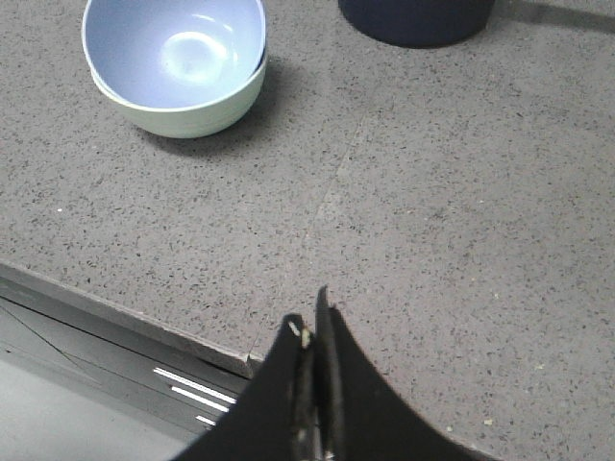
Q1. Tell me the distance between the surface at (33, 249) and the surface at (422, 386).
A. 0.18 metres B. 0.12 metres C. 0.27 metres
A1. C

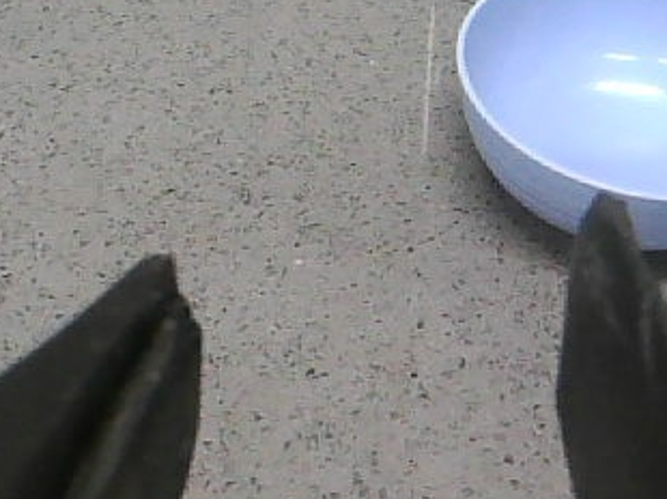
Q2. Tell me the distance between the surface at (554, 302) and the surface at (48, 291).
A. 0.49 metres B. 0.34 metres C. 0.17 metres D. 0.24 metres
A2. C

